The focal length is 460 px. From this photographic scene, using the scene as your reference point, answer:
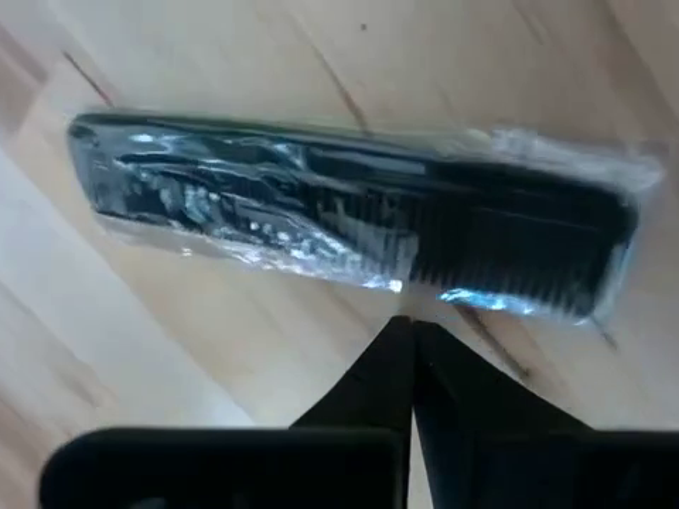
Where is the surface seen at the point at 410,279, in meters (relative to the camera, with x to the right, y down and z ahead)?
(0.016, 0.005, 0.100)

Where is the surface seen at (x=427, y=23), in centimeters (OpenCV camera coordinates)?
(1.6, -4.1, 8.0)

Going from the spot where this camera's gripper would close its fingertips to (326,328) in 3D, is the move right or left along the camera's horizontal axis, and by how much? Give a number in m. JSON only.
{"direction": "left", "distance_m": 0.021}

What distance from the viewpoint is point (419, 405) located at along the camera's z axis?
9.0 cm

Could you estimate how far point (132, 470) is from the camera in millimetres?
37

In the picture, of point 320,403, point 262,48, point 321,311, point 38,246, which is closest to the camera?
point 320,403

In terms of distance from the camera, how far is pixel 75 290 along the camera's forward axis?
0.15 meters

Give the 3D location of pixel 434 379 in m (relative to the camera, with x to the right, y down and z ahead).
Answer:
(0.016, 0.021, 0.077)

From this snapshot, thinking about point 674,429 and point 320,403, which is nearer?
point 320,403

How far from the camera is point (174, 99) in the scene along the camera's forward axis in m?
0.10

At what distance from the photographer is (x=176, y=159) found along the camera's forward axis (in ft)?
0.35

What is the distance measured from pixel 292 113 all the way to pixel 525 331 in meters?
0.07

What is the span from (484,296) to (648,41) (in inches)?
2.09

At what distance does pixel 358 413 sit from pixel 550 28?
69mm

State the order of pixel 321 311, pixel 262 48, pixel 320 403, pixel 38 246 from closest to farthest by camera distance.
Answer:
pixel 320 403, pixel 262 48, pixel 321 311, pixel 38 246

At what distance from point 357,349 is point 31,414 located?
149 mm

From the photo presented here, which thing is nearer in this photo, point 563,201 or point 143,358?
point 563,201

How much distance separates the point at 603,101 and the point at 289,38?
0.06 m

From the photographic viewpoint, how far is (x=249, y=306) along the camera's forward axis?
123 mm

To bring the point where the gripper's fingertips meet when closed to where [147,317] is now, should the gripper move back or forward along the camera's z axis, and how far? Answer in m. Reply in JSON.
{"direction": "forward", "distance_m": 0.031}

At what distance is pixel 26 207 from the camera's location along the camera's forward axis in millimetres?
137

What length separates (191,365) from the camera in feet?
0.46

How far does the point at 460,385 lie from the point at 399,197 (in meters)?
0.04

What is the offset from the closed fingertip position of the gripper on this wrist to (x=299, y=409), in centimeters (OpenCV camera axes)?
(-2.9, 2.6, 2.5)

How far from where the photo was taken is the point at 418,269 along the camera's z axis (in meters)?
0.10

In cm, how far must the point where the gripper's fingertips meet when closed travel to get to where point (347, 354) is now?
1.9
